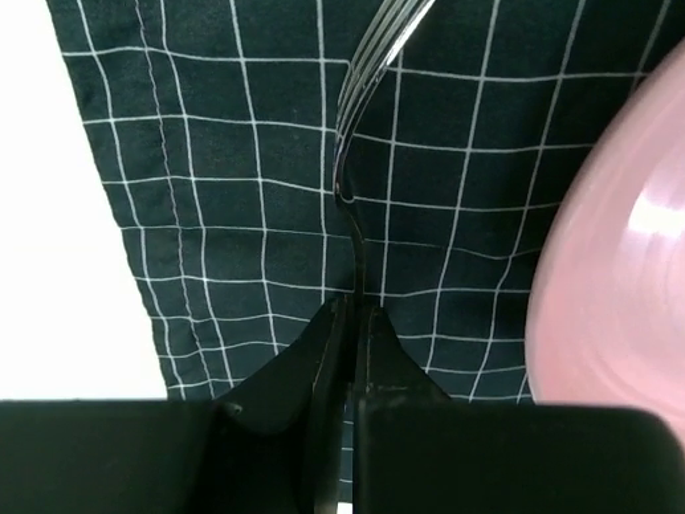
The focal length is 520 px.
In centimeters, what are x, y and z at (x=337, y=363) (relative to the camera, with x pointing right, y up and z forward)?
(-0.1, -2.3, 11.5)

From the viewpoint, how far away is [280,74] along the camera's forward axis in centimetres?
11.6

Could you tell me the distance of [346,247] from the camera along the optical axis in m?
0.145

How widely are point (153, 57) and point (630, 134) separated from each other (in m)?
0.104

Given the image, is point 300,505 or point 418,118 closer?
point 300,505

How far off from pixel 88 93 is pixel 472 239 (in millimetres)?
101

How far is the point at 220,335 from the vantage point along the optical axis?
0.173 m

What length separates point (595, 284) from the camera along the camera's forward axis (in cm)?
14.1

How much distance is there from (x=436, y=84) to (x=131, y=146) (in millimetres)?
77

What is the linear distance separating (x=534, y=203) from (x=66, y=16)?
0.115 meters

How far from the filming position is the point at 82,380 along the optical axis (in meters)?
0.206

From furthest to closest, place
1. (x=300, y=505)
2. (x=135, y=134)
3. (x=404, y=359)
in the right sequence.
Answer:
1. (x=135, y=134)
2. (x=404, y=359)
3. (x=300, y=505)

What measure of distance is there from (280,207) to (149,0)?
2.19 inches

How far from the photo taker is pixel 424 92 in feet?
0.371

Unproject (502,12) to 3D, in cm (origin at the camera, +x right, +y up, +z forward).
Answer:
(3.2, 4.8, 10.0)

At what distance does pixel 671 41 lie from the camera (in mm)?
100

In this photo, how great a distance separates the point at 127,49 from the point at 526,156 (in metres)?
0.094

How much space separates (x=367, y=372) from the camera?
0.093 m

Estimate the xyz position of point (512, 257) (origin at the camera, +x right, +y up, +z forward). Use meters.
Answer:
(0.046, 0.000, 0.139)

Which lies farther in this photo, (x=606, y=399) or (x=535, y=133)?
(x=606, y=399)

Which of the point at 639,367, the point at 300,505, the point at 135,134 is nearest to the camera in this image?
the point at 300,505

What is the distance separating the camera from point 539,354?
0.141 metres

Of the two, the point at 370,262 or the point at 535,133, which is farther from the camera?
the point at 370,262
